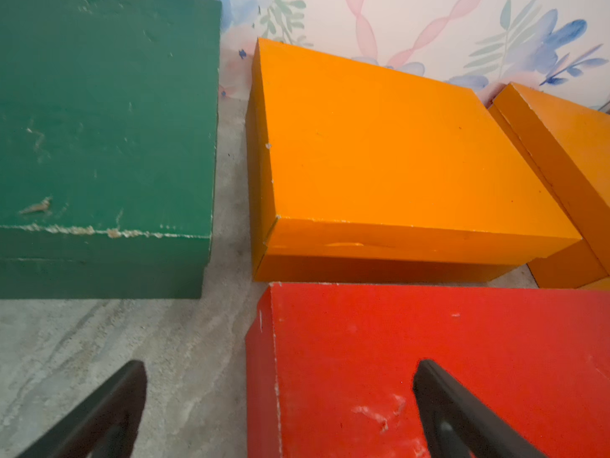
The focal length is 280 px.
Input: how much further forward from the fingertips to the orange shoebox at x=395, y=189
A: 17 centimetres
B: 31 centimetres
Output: A
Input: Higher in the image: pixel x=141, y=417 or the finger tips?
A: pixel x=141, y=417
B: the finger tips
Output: B
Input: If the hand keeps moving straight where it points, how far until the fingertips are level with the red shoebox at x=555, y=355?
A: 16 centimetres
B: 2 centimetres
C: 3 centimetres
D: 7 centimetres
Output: D
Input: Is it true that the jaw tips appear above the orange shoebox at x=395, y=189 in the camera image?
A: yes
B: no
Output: B
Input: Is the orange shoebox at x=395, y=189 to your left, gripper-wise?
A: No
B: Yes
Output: A
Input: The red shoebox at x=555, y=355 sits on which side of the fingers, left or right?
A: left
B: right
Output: B
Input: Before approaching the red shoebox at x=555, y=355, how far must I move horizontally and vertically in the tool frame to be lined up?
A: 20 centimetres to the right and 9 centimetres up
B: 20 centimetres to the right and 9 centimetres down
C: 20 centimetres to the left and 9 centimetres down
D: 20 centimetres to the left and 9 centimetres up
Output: B
